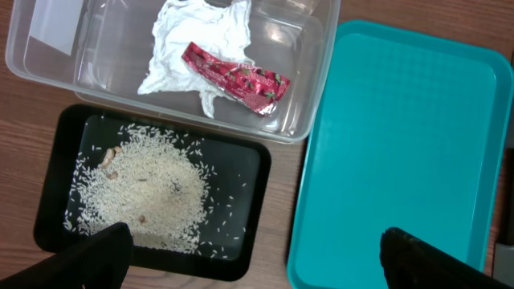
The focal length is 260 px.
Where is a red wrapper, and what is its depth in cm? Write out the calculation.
Location: (258, 87)
Edge pixels: (181, 56), (280, 99)
Size in pixels = sqrt((280 - 181)**2 + (99 - 56)**2) = 108 px
Actual size ~ 13.4 cm
Depth = focal length * actual size / size in pixels = 260 * 13.4 / 108 = 32.3 cm
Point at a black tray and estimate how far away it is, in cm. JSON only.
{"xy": [239, 157], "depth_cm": 37.5}
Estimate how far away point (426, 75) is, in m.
0.400
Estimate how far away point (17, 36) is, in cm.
25.7
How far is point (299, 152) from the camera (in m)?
0.386
